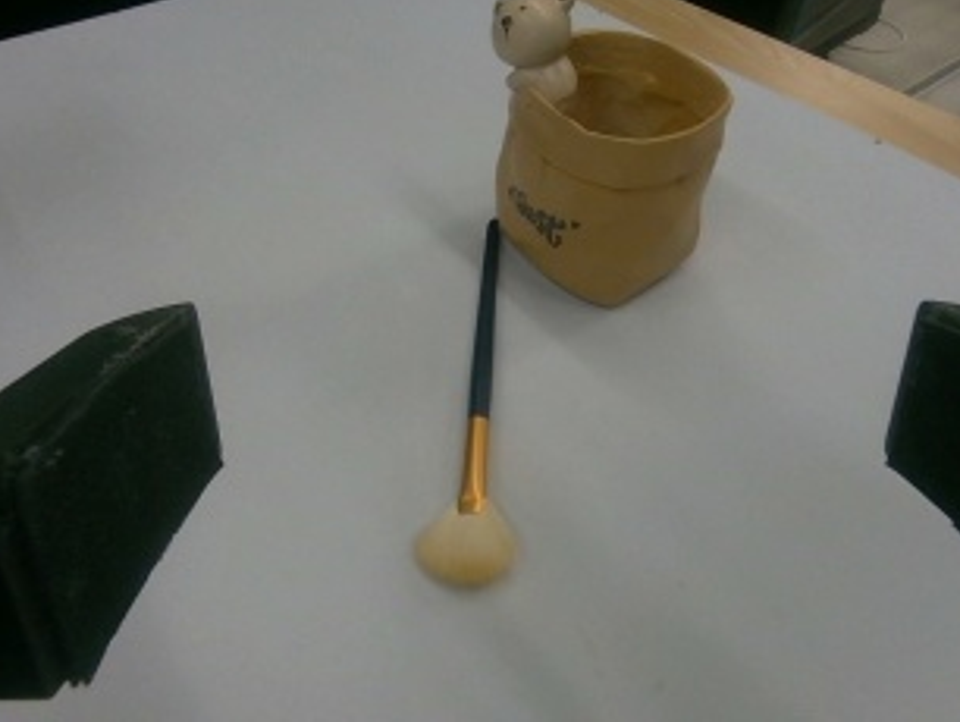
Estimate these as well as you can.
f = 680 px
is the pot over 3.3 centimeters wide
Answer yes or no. Yes.
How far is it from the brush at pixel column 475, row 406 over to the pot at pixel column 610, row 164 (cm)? Roughly 9.2 centimeters.
